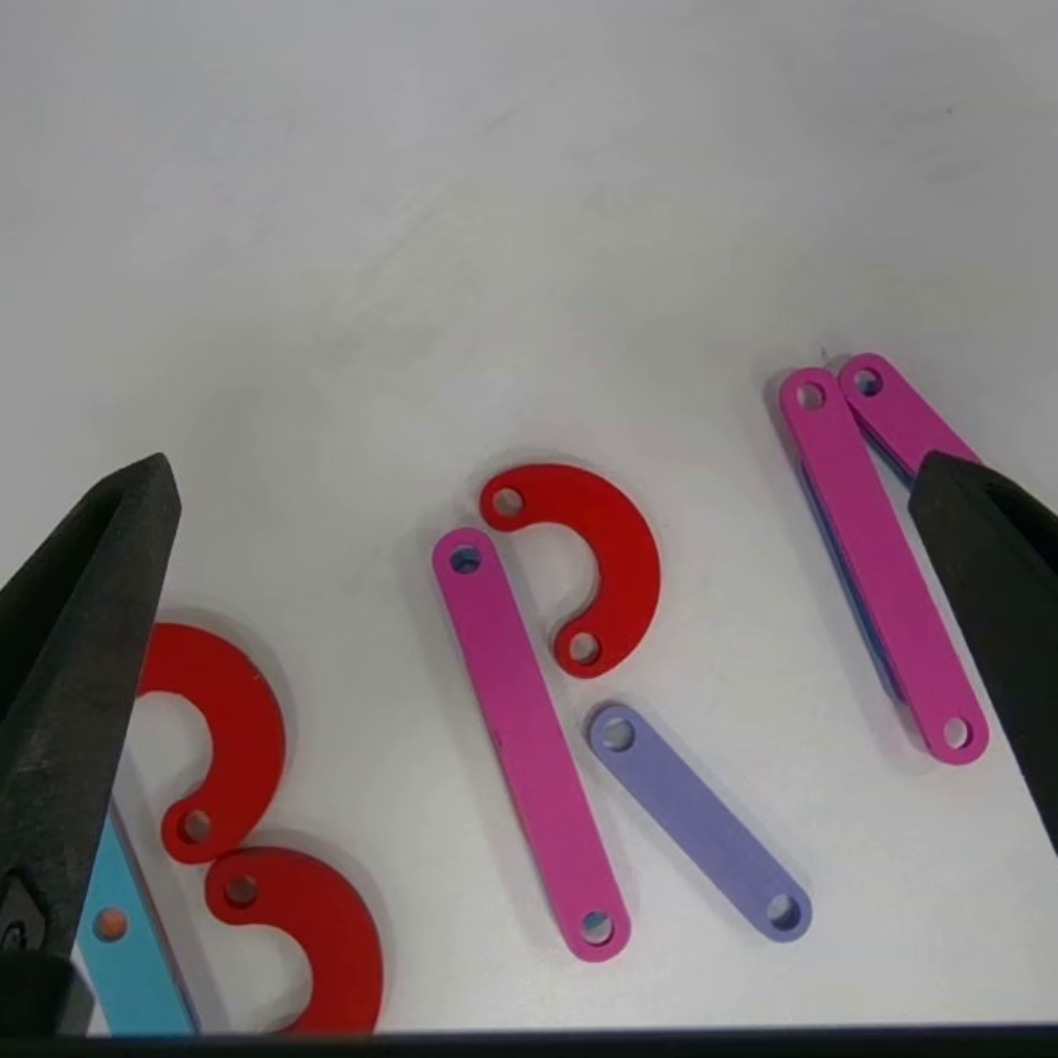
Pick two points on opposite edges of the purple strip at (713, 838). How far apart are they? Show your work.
True size: about 9.0 cm
Edges: (594, 710), (802, 934)
Size in pixels = sqrt((802 - 594)^2 + (934 - 710)^2) = 306 px
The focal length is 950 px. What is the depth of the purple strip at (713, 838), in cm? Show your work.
Depth = focal length * true size / size in pixels = 950 * 9.0 / 306 = 27.9 cm
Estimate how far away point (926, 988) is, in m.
0.283
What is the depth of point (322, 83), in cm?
32.3
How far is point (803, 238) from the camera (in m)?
0.322
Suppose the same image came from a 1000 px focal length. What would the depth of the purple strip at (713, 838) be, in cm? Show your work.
Depth = focal length * true size / size in pixels = 1000 * 9.0 / 306 = 29.4 cm
